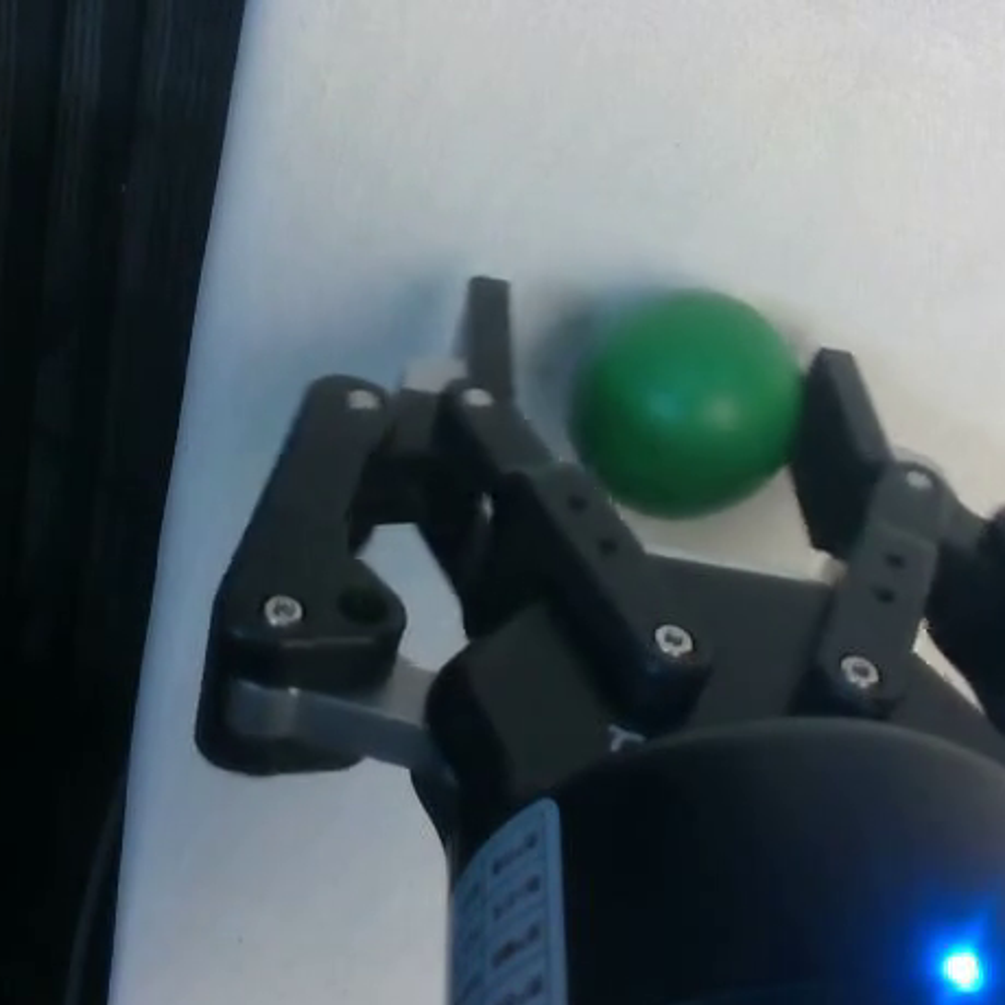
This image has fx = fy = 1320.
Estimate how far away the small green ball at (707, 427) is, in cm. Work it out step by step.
Actual size ~ 3.8 cm
Edge pixels: (618, 326), (758, 486)
Size in pixels = sqrt((758 - 618)**2 + (486 - 326)**2) = 213 px
Depth = focal length * actual size / size in pixels = 1320 * 3.8 / 213 = 23.5 cm
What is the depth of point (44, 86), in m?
0.963
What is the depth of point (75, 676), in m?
1.247
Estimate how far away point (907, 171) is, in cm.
24.8
